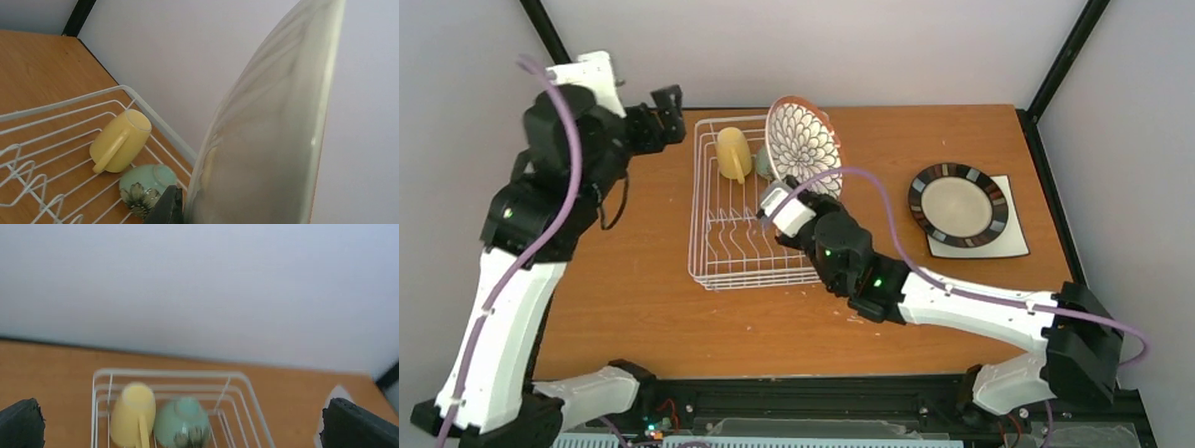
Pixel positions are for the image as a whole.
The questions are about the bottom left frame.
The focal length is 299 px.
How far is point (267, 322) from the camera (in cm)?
72.1
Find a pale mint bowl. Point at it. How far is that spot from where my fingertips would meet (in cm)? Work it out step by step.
Where the fingertips would meet: at (181, 417), depth: about 9.5 cm
Pale mint bowl: at (182, 425), depth: about 55.3 cm
Forward = object depth - fingertip depth = 55.3 - 9.5 = 45.8 cm
Right of the fingertips: about 1.0 cm
Down from the fingertips: about 18.2 cm
Distance = sqrt(forward^2 + right^2 + down^2) = sqrt(45.8^2 + 1.0^2 + 18.2^2) = 49.3 cm
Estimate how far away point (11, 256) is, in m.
0.56
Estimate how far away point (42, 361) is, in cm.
65.1
